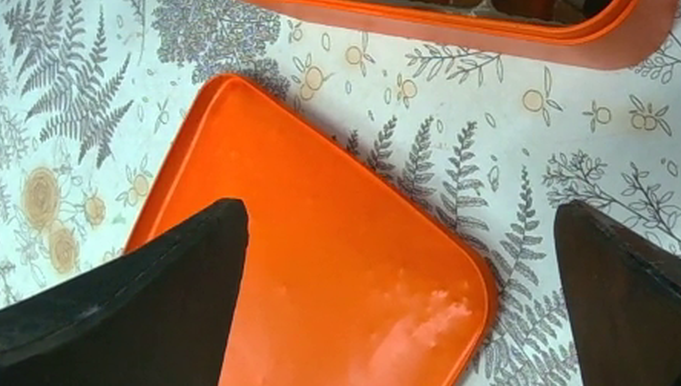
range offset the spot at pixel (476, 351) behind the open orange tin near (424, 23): 4.5 cm.
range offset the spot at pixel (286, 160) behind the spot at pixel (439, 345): 4.6 cm.
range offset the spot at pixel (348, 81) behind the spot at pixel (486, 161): 4.0 cm.
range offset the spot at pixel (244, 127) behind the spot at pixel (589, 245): 21.3 cm.
